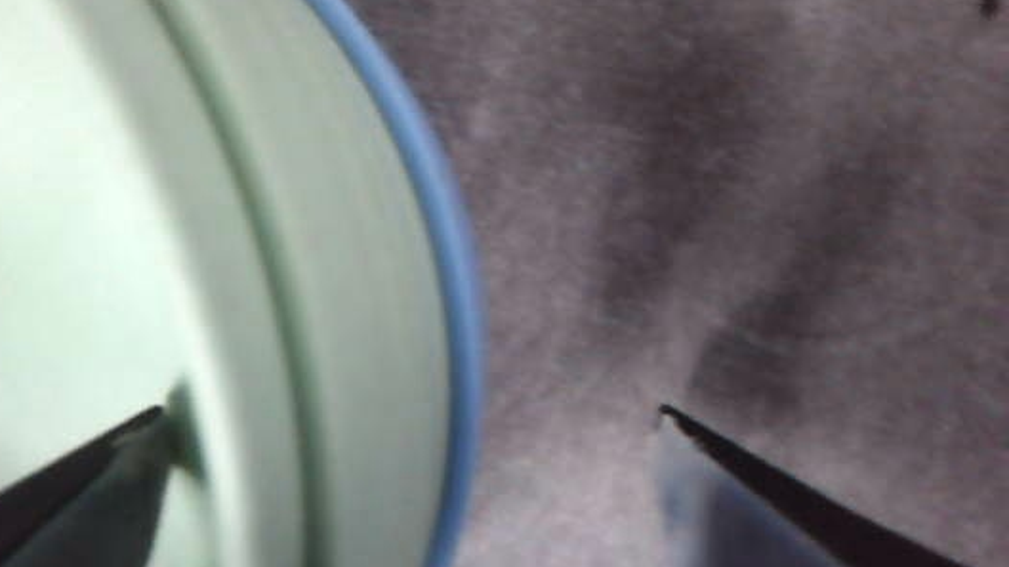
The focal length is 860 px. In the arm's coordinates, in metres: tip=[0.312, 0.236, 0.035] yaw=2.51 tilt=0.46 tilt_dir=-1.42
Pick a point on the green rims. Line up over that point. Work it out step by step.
Green rims: pixel (267, 287)
Where the gripper would land: (454, 400)
Offset right in the image ≈ 0.009 m (measured in the arm's xy plane; from this camera angle, the point appears left of the landing spot)
Offset up in the image ≈ 0.027 m
Image right, in the arm's axes = (cos(yaw), sin(yaw)) = (cos(2.51), sin(2.51)) = (-0.807, 0.590)
Image up, in the arm's axes = (-sin(yaw), cos(yaw)) = (-0.590, -0.807)
Move = offset right × image right + offset up × image up = 0.009 × (-0.807, 0.590) + 0.027 × (-0.590, -0.807) = (-0.023, -0.016) m
New position = tip + move = (0.312, 0.236) + (-0.023, -0.016) = (0.289, 0.220) m
Length of the move = √((-0.023)² + (-0.016)²) = 0.028 m
Lined up before the move (within 0.02 m)? 0.028 ≥ 0.02, so no
